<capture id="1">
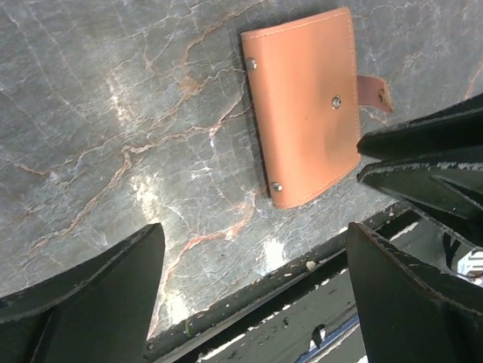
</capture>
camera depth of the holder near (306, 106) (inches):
8.6
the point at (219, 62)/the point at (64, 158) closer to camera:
point at (64, 158)
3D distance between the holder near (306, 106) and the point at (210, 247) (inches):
4.0
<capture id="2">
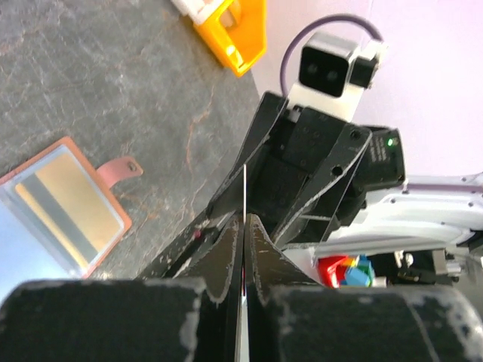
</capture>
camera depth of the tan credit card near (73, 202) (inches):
10.9
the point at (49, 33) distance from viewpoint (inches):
11.6
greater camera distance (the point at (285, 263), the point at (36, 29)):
point at (36, 29)
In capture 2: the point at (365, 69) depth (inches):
9.8
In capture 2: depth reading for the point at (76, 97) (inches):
12.1
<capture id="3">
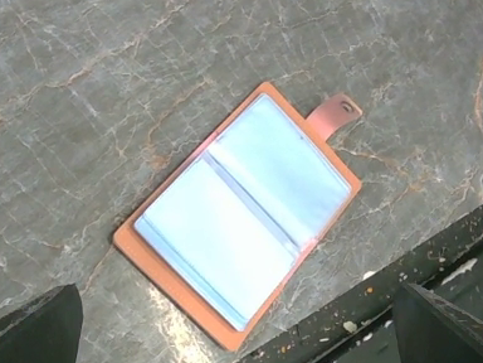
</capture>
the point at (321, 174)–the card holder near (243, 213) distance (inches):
2.7
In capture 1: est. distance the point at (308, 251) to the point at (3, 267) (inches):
7.5
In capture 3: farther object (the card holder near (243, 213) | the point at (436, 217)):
point at (436, 217)
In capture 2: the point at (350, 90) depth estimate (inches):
10.6
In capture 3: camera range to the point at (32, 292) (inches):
11.7
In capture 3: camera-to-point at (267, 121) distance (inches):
14.8
